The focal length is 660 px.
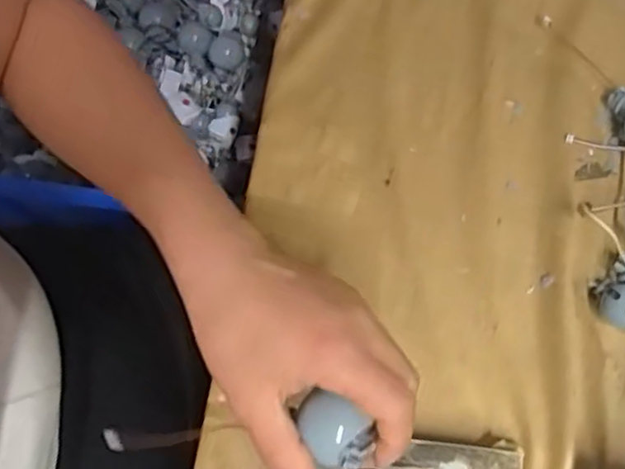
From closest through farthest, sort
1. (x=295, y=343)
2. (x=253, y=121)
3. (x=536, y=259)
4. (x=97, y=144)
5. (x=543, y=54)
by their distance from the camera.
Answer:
(x=295, y=343)
(x=97, y=144)
(x=536, y=259)
(x=543, y=54)
(x=253, y=121)

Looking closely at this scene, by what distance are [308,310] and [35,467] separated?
0.519ft

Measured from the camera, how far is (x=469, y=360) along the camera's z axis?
38.8 cm

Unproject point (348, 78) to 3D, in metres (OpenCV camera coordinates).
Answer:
(0.027, -0.109, 0.461)

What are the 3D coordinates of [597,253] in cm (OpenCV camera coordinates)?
(17.6, 1.2, 38.8)

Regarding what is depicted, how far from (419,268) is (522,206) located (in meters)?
0.076

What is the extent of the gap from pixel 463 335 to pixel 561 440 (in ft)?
0.262

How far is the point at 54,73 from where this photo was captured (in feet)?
1.160

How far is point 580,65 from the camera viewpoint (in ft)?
1.418

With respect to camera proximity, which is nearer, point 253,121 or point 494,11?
point 494,11

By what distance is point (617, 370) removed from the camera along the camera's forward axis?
0.370 meters

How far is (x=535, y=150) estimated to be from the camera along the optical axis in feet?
1.369

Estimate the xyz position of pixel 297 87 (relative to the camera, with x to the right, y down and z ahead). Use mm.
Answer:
(-8, -104, 470)

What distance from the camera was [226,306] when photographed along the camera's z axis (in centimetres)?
30.1

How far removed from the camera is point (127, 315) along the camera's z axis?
1.478 ft

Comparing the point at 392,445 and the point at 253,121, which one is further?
the point at 253,121

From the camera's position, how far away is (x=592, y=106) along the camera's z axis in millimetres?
423

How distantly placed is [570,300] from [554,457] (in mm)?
90

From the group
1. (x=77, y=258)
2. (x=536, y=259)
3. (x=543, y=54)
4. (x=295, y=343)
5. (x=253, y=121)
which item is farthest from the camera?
(x=253, y=121)

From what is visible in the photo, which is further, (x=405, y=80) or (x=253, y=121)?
(x=253, y=121)

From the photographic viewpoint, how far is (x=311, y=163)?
0.451 metres

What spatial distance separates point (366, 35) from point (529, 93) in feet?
0.409

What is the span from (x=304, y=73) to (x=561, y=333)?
0.248 m
